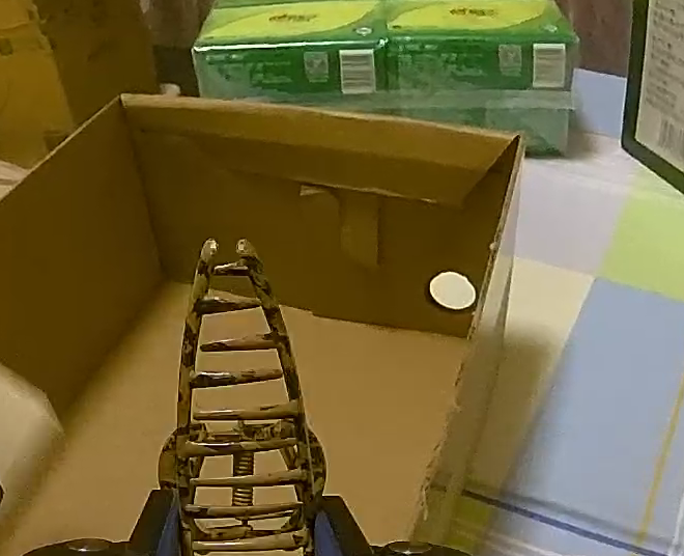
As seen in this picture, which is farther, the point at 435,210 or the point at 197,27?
the point at 197,27

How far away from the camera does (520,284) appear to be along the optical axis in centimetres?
45.2

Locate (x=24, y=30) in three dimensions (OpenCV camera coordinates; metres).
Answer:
(-0.464, -0.378, 1.050)

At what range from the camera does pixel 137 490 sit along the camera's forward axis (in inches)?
13.70

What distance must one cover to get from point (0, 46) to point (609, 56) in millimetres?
1129

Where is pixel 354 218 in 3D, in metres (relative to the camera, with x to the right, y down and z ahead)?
(0.007, -0.029, 0.384)

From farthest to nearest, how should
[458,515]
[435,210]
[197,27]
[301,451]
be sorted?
[197,27]
[435,210]
[458,515]
[301,451]

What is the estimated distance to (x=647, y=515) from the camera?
32.6 centimetres

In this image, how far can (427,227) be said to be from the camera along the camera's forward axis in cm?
37.5

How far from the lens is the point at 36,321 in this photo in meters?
0.354

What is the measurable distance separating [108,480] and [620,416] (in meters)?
0.257

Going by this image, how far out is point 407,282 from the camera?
402 millimetres

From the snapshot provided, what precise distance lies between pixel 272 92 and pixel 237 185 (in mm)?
147

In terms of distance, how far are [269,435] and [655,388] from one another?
1.007 feet

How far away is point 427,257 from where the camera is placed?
387 millimetres

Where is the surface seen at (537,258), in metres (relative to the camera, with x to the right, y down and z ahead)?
(0.121, -0.013, 0.469)

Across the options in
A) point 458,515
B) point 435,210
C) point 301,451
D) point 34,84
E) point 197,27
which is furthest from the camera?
point 197,27

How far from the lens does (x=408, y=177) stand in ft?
1.171

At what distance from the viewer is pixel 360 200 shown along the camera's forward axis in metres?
0.377

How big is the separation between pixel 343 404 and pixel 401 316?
6.1cm

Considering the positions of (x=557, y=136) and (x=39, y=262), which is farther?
(x=557, y=136)

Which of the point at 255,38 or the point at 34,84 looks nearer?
the point at 255,38

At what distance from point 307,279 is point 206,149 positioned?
0.089 metres
